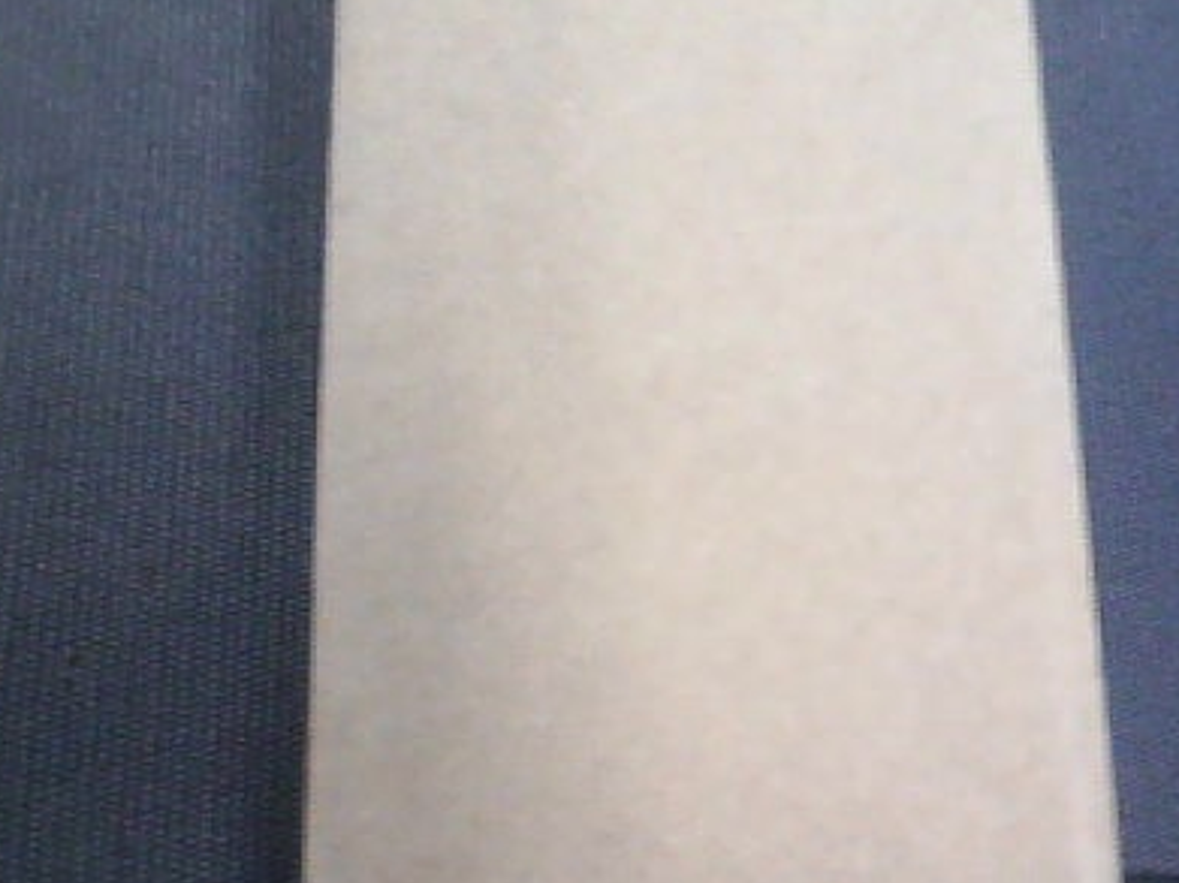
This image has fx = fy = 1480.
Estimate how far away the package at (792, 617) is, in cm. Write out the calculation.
True size ≈ 4.7 cm
Opposite edges: (315, 617), (1096, 617)
Apparent size = 1096 - 315 = 781 px
Depth = focal length × true size / apparent size = 1480 × 4.7 / 781 = 8.9 cm
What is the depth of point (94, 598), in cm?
22.8
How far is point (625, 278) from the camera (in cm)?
9.5
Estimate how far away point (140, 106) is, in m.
0.292
